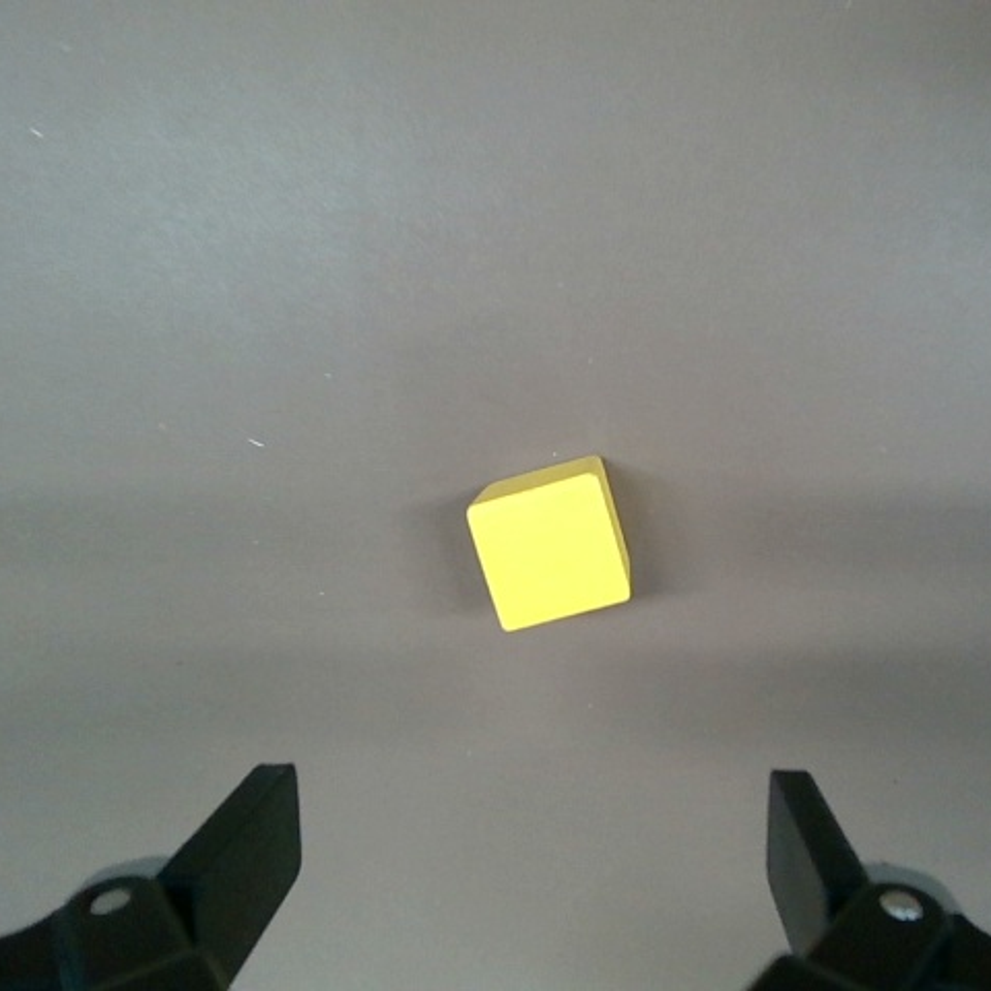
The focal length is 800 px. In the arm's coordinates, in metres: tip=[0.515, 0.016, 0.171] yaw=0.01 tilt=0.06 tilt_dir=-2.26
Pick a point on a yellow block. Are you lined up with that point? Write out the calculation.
Yellow block: pixel (544, 527)
Where the gripper would land: (573, 605)
Gap right in the image ≈ -0.010 m
Gap up in the image ≈ 0.030 m
Image right, in the arm's axes = (cos(yaw), sin(yaw)) = (cos(0.01), sin(0.01)) = (1.000, 0.010)
Image up, in the arm's axes = (-sin(yaw), cos(yaw)) = (-0.010, 1.000)
Move = gap right × image right + gap up × image up = -0.010 × (1.000, 0.010) + 0.030 × (-0.010, 1.000) = (-0.010, 0.030) m
Goal = tip + move = (0.515, 0.016) + (-0.010, 0.030) = (0.505, 0.046) m
Distance to move = √((-0.010)² + 0.030²) = 0.032 m
Lined up (within 0.02 m)? 0.032 ≥ 0.02, so no
